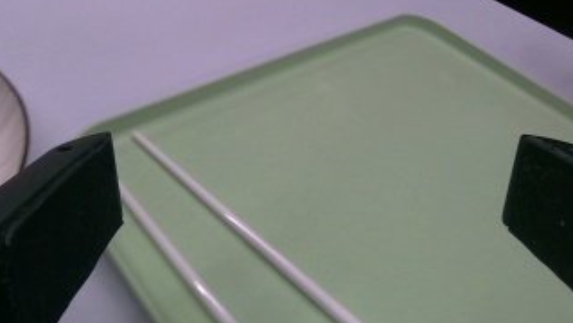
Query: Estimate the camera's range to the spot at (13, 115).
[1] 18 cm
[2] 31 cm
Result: 1
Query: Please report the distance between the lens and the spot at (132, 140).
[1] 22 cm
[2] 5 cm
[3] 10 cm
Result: 1
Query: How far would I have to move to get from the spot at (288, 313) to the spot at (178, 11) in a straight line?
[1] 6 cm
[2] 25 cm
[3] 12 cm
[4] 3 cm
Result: 2
